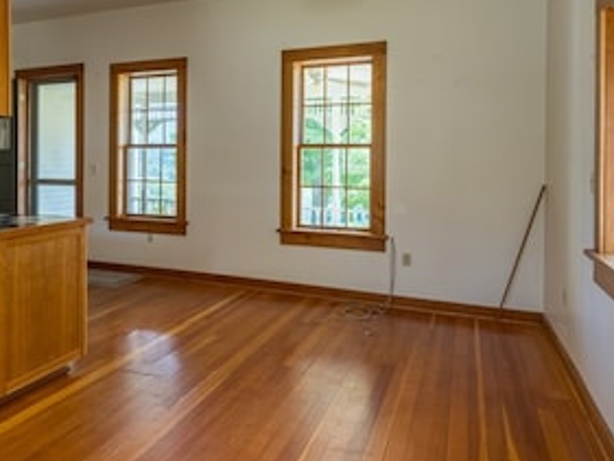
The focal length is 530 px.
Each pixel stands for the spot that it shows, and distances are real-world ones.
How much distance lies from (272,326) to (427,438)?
1724 mm

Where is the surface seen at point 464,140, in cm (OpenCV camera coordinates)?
(126, -77, 444)

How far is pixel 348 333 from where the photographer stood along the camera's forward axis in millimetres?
3977

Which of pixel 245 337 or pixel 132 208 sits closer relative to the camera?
pixel 245 337

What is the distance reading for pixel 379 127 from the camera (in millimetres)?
4628

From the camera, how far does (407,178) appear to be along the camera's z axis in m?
4.62

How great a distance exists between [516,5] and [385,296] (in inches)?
102

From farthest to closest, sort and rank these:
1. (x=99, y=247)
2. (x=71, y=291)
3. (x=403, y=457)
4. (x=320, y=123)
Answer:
1. (x=99, y=247)
2. (x=320, y=123)
3. (x=71, y=291)
4. (x=403, y=457)

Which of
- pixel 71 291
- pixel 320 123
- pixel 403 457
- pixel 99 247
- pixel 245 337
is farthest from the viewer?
pixel 99 247

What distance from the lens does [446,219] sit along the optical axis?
14.9 feet

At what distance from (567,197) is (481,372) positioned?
116 cm

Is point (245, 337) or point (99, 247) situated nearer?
point (245, 337)

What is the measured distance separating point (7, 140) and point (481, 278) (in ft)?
17.8

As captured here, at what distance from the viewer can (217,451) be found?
2337 mm

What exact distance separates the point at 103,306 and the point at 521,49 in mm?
3997

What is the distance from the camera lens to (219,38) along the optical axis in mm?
5029

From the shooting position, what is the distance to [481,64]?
432cm

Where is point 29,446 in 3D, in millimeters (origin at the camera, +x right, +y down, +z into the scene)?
(-1204, 909, 2269)

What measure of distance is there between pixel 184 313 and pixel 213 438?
1982 mm

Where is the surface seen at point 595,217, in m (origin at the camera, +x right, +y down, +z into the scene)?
(1.32, -0.09, 2.62)

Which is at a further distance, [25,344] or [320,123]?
[320,123]

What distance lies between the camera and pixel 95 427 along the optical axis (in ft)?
8.10

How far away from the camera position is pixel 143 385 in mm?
2919
